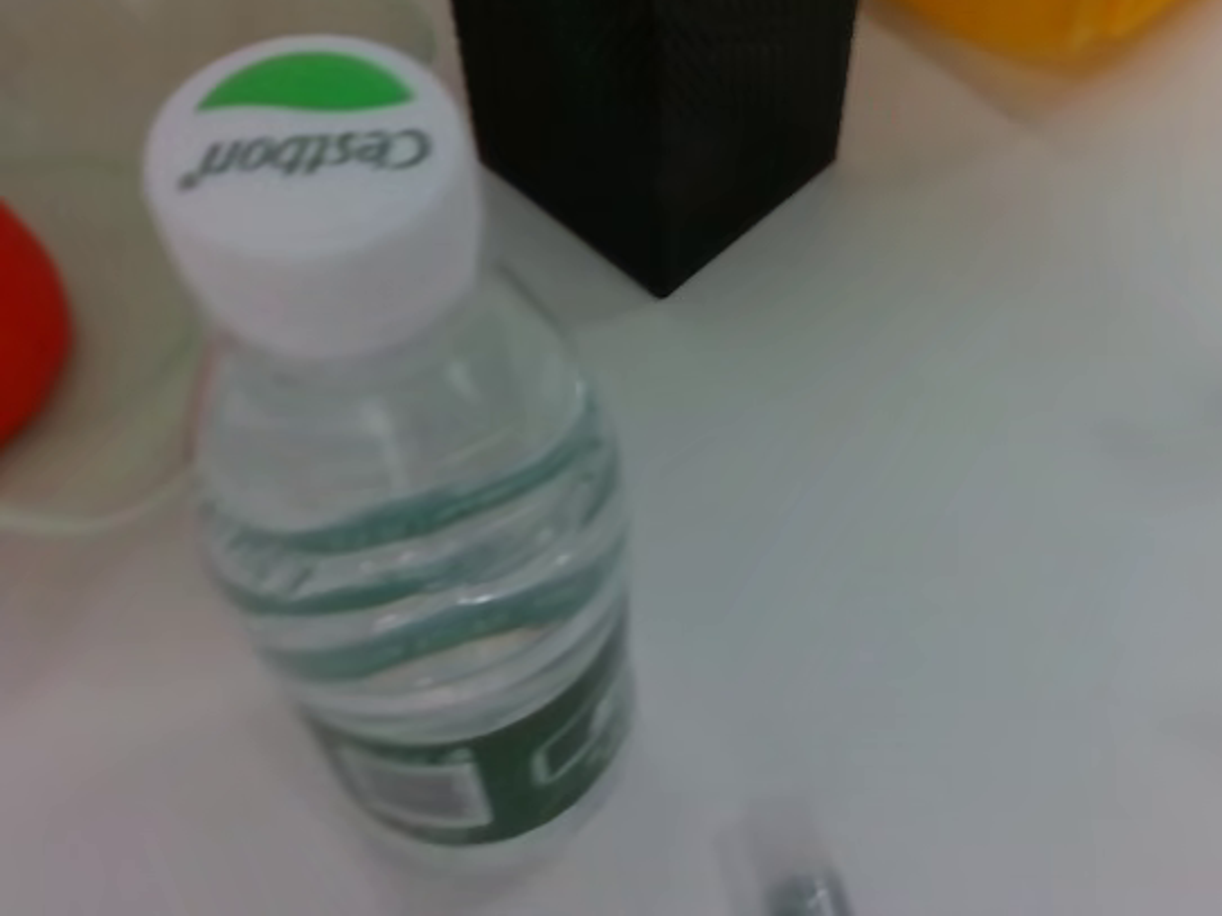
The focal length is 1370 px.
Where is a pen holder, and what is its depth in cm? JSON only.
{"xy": [651, 37], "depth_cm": 27.8}
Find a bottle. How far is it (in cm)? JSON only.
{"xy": [392, 509], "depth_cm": 16.9}
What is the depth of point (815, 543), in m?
0.310
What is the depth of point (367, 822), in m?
0.273
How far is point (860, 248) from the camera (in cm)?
36.0
